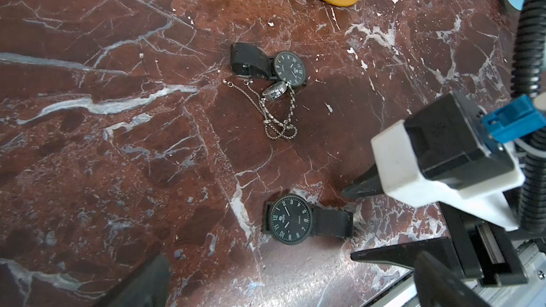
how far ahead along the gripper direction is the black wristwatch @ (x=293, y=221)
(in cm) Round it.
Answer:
10
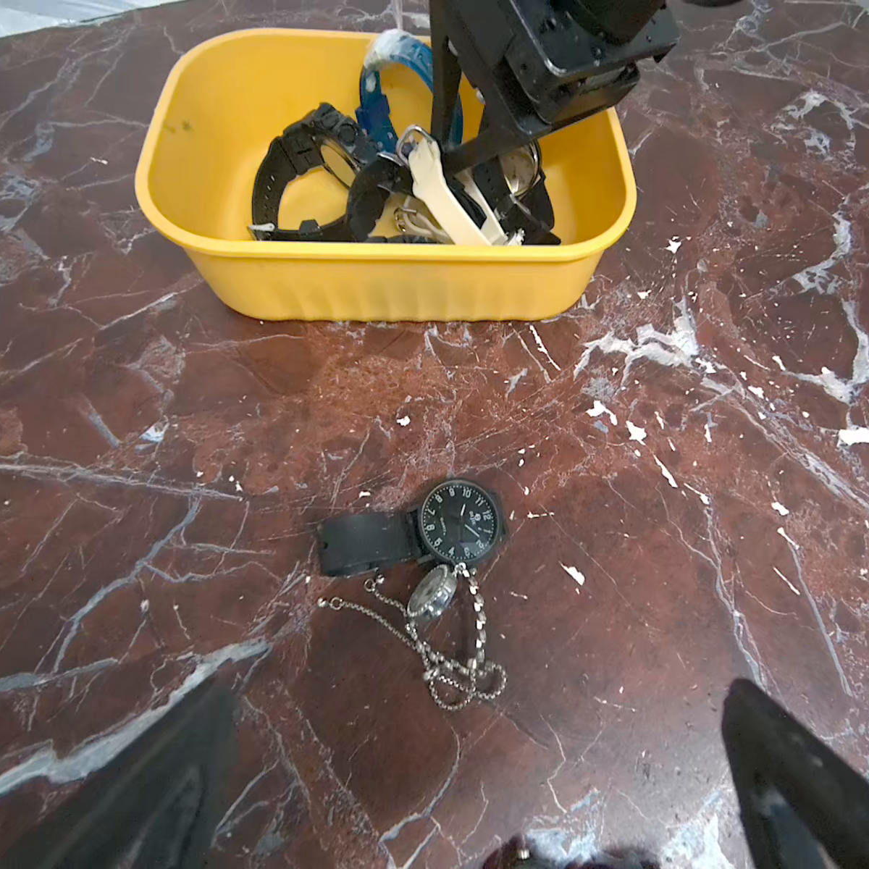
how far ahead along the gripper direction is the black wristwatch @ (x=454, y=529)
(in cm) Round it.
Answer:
12
